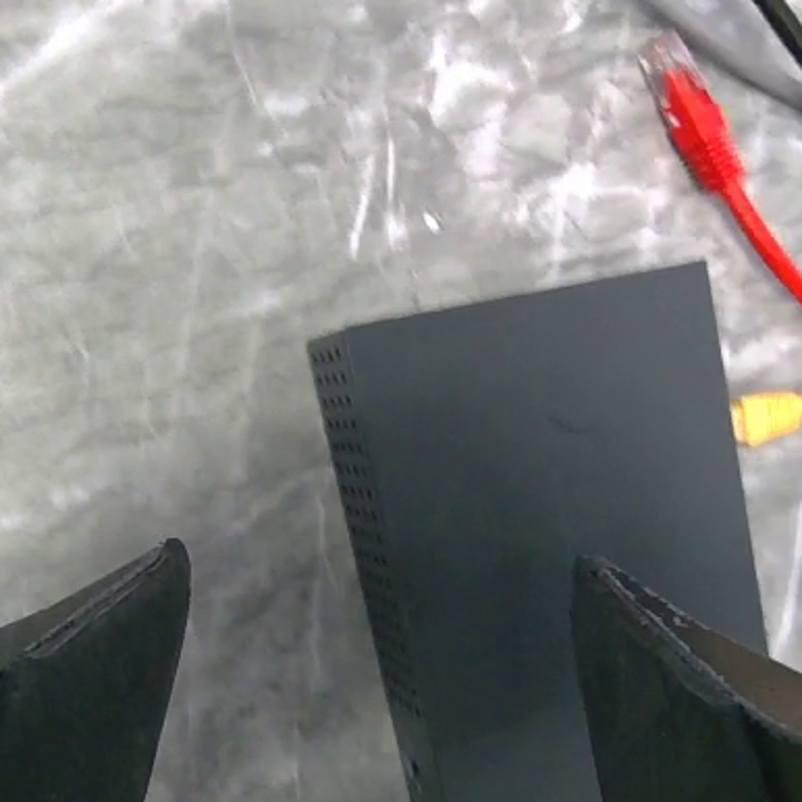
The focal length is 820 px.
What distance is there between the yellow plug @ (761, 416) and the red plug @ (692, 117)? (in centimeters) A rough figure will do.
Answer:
Looks like 8 centimeters.
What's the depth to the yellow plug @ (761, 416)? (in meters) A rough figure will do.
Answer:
Roughly 0.22 meters.
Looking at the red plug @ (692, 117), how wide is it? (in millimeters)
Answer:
Somewhere near 14 millimeters.
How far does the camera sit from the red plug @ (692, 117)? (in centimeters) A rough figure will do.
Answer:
That's 22 centimeters.
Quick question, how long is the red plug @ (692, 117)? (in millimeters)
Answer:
It's about 46 millimeters long.
